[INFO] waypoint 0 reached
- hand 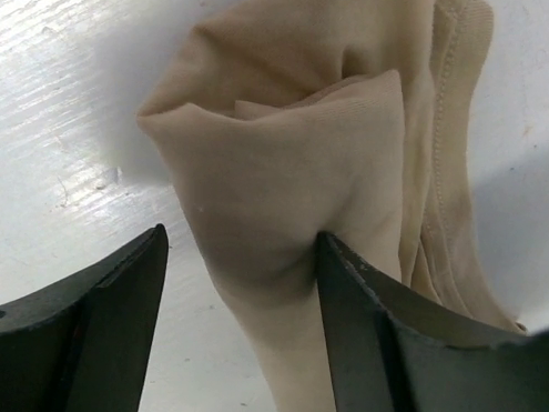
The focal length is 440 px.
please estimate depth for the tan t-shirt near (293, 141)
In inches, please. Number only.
5.1
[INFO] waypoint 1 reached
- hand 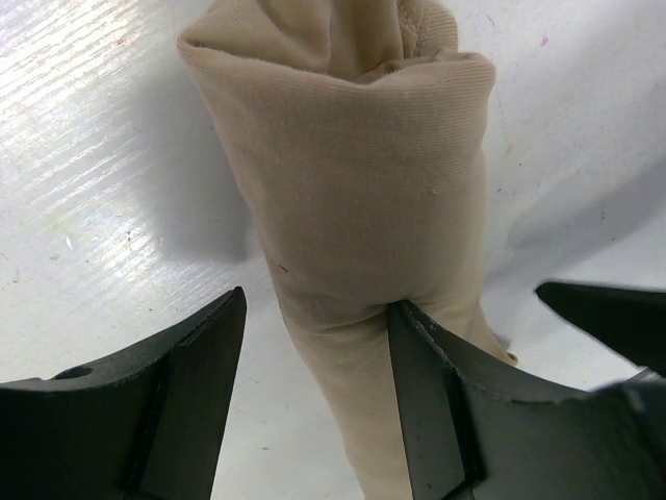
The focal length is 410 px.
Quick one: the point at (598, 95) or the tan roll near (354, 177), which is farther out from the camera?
point at (598, 95)
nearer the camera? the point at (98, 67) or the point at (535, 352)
point at (98, 67)
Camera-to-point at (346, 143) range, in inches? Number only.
4.3
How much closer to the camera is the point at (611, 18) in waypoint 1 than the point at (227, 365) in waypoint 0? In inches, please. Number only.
2.9
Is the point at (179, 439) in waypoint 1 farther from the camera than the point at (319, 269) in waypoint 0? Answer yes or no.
no
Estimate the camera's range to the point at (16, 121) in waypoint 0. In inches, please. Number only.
5.7
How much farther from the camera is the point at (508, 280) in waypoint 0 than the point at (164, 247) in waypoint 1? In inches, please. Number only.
3.5
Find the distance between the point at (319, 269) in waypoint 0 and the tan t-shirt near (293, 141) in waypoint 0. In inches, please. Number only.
1.7
